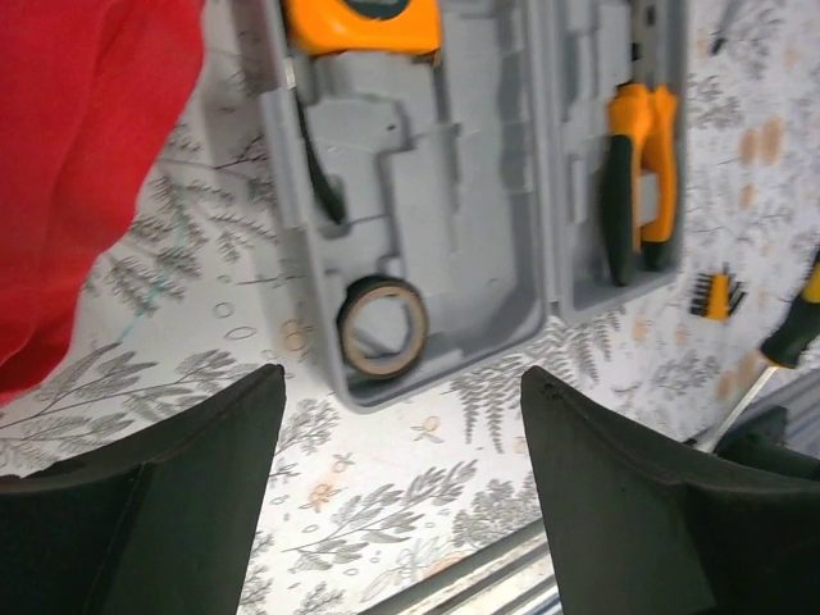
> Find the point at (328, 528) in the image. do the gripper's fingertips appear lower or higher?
Higher
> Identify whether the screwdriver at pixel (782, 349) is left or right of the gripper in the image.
Right
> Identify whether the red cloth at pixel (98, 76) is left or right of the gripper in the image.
Left
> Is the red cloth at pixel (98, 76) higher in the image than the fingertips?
Yes
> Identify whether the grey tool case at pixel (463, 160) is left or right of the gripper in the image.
Right
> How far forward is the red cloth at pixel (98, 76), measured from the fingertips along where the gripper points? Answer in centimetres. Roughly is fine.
4 cm
